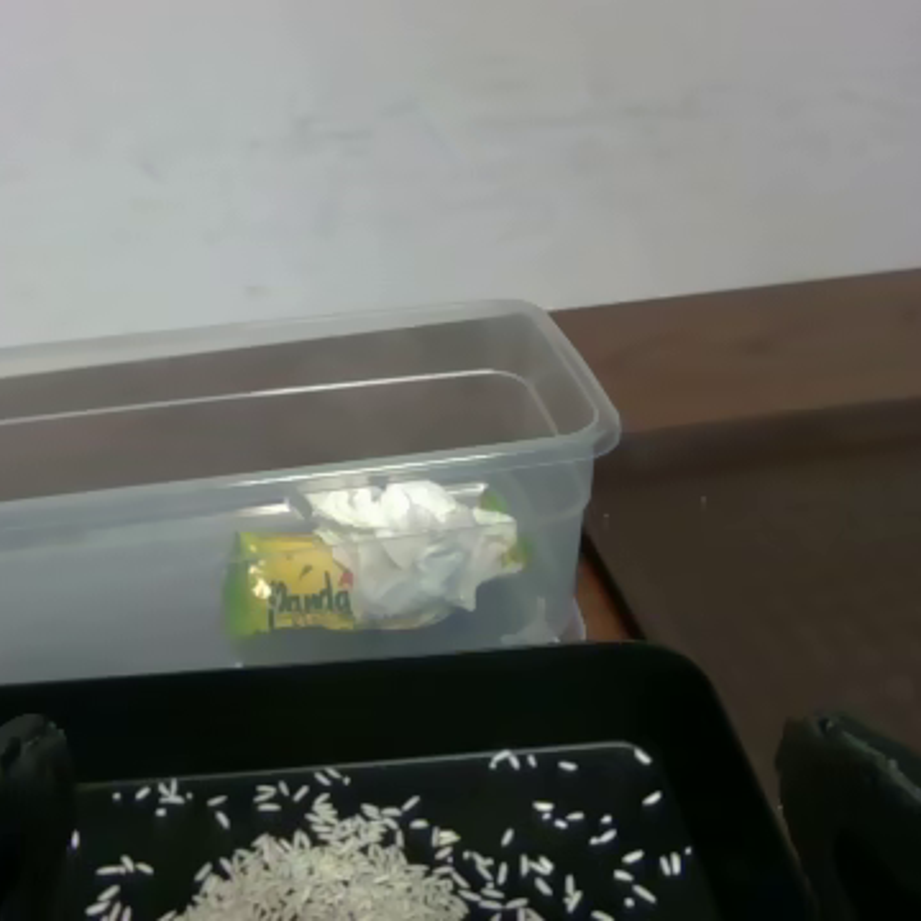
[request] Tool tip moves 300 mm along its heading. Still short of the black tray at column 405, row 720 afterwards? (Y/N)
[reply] N
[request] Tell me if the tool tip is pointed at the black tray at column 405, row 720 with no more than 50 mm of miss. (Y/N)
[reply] N
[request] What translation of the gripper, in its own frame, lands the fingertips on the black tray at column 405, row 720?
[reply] left 5 mm, down 131 mm, forward 144 mm
